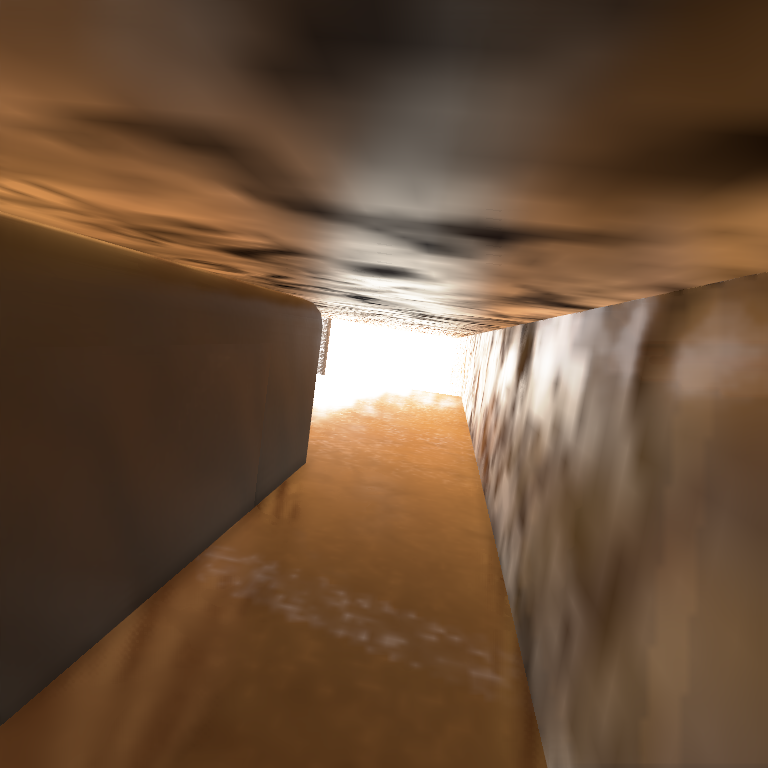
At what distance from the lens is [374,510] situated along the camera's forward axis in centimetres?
23.3

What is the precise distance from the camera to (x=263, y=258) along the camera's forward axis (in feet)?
0.36

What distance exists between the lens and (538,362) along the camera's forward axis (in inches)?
7.04

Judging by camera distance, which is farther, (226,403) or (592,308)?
(226,403)

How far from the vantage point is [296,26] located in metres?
0.02

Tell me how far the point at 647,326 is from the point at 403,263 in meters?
0.04

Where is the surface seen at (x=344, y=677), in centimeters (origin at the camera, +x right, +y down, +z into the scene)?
(-1.0, 7.4, 11.9)

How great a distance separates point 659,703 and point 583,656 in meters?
0.03

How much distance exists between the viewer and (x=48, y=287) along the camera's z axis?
0.294 ft

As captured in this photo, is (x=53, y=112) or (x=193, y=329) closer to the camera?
(x=53, y=112)

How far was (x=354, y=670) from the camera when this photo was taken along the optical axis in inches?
4.82

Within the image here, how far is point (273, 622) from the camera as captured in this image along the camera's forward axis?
0.14 m

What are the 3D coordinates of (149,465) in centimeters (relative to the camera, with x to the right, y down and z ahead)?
(-6.4, 2.2, 13.0)

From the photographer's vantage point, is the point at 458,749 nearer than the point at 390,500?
Yes

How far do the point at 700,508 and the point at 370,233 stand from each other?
0.182 ft

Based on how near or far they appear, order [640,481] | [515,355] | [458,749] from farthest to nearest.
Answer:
[515,355] > [458,749] > [640,481]

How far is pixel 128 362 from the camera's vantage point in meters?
0.12

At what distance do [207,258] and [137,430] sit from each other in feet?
0.16

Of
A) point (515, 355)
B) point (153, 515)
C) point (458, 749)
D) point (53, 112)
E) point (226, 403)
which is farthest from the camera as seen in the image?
point (515, 355)

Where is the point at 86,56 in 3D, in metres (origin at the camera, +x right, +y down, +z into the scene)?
(-0.017, -0.018, 0.026)

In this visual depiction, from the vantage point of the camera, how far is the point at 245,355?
0.18 meters

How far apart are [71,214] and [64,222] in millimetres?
15

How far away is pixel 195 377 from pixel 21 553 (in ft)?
0.22
